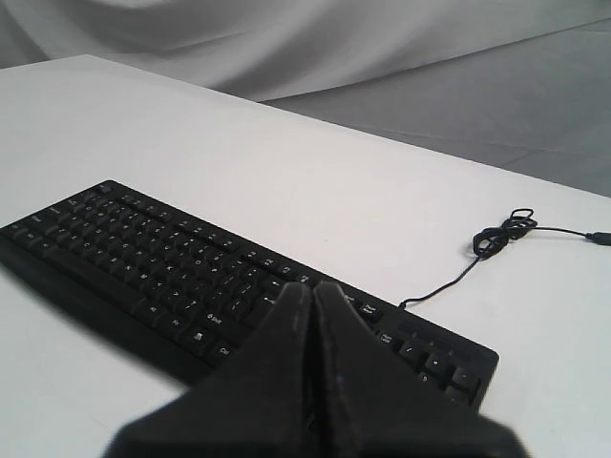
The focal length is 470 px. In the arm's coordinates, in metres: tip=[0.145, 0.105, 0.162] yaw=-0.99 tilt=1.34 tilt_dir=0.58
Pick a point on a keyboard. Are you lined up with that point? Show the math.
Keyboard: at (163, 268)
Going straight down, the gripper lands: below the picture
Error right in the picture: about -0.112 m
Error up in the picture: about 0.221 m
Picture right, in the arm's axes = (cos(yaw), sin(yaw)) = (cos(-0.99), sin(-0.99)) = (0.549, -0.836)
Picture up, in the arm's axes = (-sin(yaw), cos(yaw)) = (0.836, 0.549)
Move = error right * picture right + error up * picture up = -0.112 * (0.549, -0.836) + 0.221 * (0.836, 0.549) = (0.123, 0.215) m
Target = tip + move = (0.145, 0.105) + (0.123, 0.215) = (0.268, 0.320) m
Distance to move = sqrt(0.123^2 + 0.215^2) = 0.248 m
Lined up (within 0.02 m)? 0.248 >= 0.02, so no
